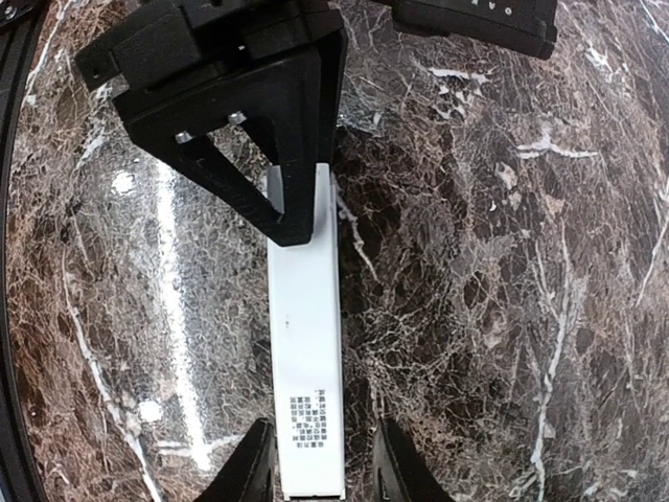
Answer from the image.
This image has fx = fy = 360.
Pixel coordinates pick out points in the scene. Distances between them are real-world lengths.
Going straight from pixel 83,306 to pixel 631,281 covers 34.8 cm.
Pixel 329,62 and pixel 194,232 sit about 10.9 cm from each other.
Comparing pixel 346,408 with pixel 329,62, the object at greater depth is pixel 346,408.
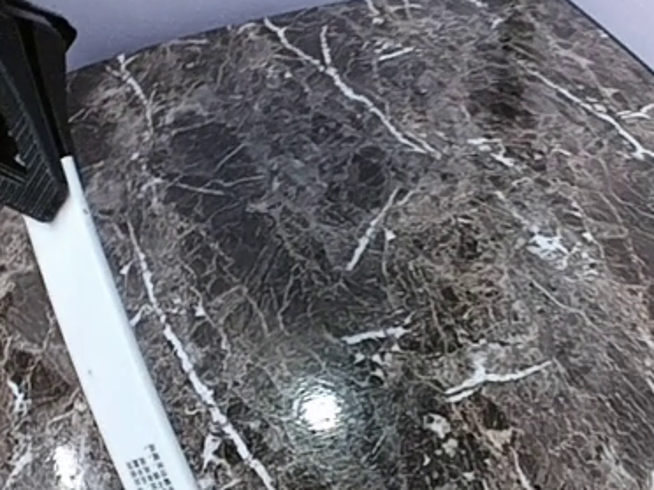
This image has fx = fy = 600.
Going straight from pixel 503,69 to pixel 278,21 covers 24.6 cm.
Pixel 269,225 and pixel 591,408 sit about 25.1 cm from each other.
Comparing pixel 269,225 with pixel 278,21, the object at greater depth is pixel 278,21.
